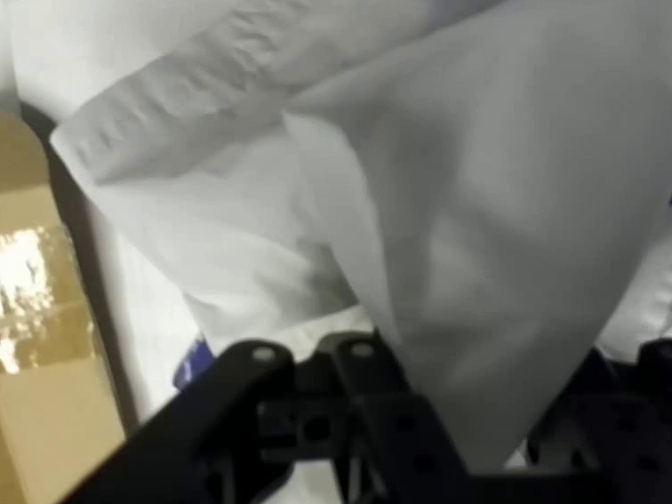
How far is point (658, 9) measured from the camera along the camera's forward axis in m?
0.137

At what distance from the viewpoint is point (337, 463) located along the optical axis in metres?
0.119

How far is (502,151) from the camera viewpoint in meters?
0.135

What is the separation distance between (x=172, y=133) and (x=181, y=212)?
2.1 cm

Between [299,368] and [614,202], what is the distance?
0.072 meters

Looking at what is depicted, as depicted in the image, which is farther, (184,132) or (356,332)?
(184,132)

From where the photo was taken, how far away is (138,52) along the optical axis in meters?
0.197

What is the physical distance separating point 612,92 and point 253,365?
0.091 metres

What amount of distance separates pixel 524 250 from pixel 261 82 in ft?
0.249

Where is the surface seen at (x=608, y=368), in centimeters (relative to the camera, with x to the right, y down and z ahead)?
(5.1, 2.2, 12.5)

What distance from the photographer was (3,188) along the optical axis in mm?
198

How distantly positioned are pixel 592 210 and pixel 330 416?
67 millimetres

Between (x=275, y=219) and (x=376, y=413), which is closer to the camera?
(x=376, y=413)

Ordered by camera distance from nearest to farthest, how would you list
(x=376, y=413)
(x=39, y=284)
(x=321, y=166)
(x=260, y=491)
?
(x=376, y=413) < (x=260, y=491) < (x=321, y=166) < (x=39, y=284)

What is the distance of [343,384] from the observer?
0.115 meters

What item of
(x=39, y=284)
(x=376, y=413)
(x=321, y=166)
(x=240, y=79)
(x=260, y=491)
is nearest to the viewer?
(x=376, y=413)

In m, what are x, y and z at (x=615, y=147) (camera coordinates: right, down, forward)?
(0.057, -0.021, 0.136)

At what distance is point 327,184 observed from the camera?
141 mm

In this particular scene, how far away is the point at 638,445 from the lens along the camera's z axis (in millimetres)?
93

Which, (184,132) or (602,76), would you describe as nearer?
(602,76)

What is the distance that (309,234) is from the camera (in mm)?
150

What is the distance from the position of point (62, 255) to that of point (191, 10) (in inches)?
3.37

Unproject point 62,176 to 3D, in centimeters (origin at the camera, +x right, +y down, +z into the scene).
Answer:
(-9.2, -2.5, 21.5)
